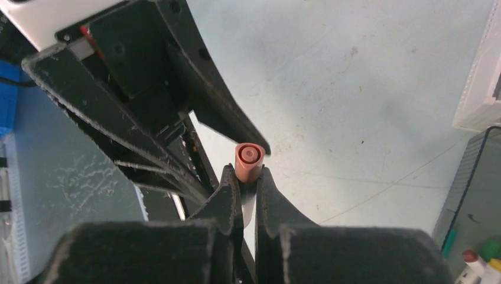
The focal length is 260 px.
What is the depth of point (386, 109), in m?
0.318
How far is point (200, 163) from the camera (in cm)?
41.7
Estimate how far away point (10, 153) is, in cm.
65.3
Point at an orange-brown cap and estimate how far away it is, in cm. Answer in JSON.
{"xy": [249, 152], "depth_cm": 10.5}
